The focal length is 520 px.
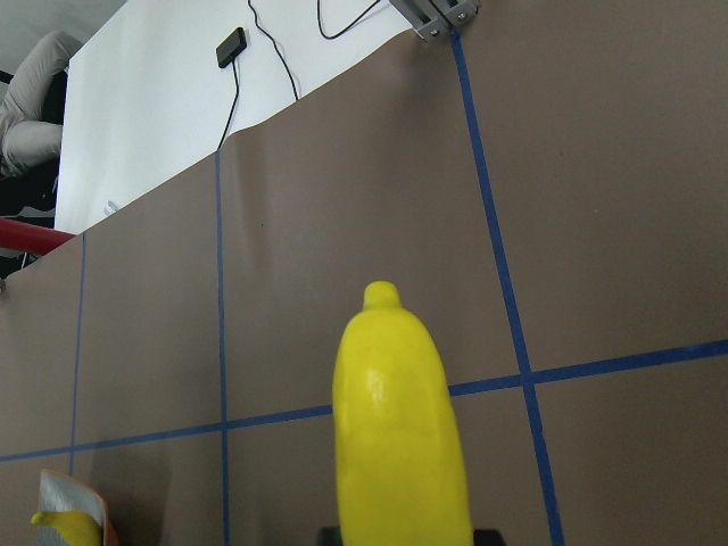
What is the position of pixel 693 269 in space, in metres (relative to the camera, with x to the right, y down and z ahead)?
(0.244, -0.002, 0.389)

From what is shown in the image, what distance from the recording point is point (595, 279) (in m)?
0.429

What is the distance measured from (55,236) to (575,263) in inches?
46.14

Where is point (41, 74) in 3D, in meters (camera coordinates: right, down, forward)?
(-1.394, -0.850, 2.256)

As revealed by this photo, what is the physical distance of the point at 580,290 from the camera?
43.5cm

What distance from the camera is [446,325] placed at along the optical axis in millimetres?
504

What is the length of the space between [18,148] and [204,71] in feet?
5.136

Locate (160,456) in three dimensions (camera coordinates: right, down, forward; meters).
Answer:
(-0.287, 0.262, 0.740)

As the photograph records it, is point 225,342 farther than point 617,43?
Yes

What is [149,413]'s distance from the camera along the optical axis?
2.538 ft

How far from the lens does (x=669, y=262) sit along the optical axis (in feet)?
1.309

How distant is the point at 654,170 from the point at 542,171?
91 mm

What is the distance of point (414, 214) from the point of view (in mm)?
549

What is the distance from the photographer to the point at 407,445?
0.135 m

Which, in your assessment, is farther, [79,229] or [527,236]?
[79,229]

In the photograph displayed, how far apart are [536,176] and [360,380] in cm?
38.5

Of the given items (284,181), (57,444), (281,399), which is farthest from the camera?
(57,444)

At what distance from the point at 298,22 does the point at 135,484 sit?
2.570 ft

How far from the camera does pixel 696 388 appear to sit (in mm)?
374

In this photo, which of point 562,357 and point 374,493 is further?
point 562,357

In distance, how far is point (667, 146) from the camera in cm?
41.5

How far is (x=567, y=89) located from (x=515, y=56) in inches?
2.68

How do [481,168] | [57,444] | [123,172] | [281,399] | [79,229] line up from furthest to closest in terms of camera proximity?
[79,229], [123,172], [57,444], [281,399], [481,168]
